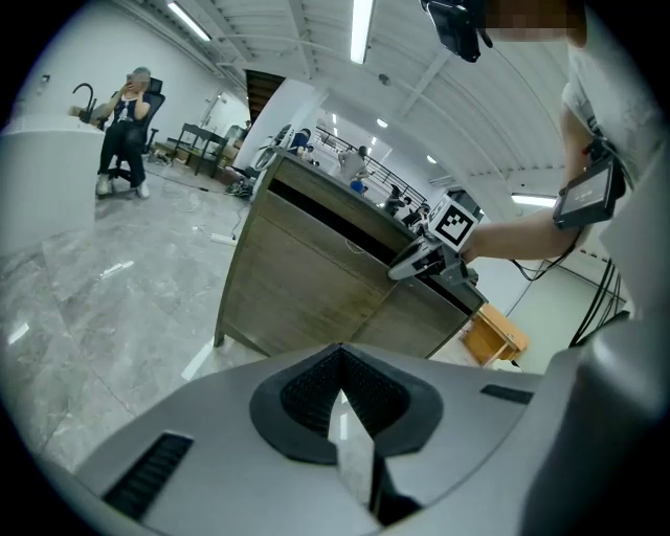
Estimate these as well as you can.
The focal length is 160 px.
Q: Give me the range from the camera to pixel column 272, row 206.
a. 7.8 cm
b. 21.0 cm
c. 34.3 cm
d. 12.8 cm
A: c. 34.3 cm
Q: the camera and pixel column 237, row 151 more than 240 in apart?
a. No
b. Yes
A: a. No
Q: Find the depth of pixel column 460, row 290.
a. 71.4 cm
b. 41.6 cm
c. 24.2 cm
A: b. 41.6 cm
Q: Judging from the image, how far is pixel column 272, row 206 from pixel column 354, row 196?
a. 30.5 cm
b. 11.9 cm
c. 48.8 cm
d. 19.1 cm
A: d. 19.1 cm
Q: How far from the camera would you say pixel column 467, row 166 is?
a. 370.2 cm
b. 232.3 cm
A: b. 232.3 cm
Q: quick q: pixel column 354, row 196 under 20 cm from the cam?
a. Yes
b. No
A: b. No
